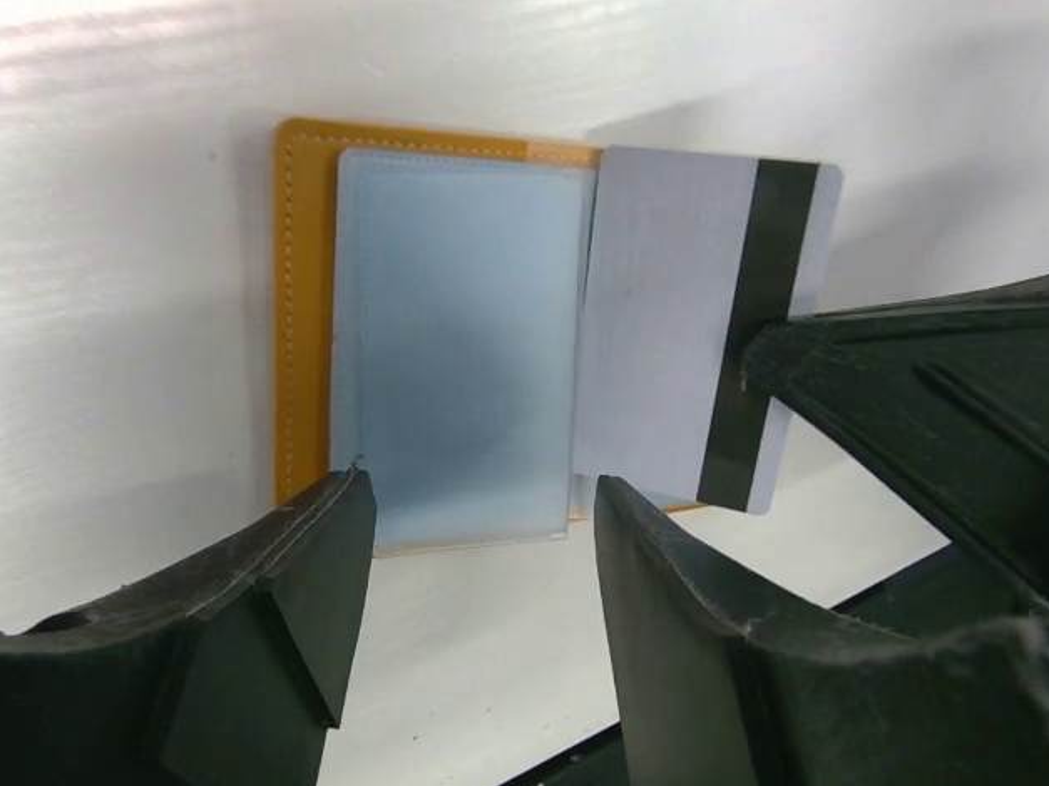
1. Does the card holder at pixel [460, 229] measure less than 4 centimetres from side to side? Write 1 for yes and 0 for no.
0
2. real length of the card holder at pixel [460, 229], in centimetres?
9.6 centimetres
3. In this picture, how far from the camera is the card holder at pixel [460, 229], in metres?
0.164 metres
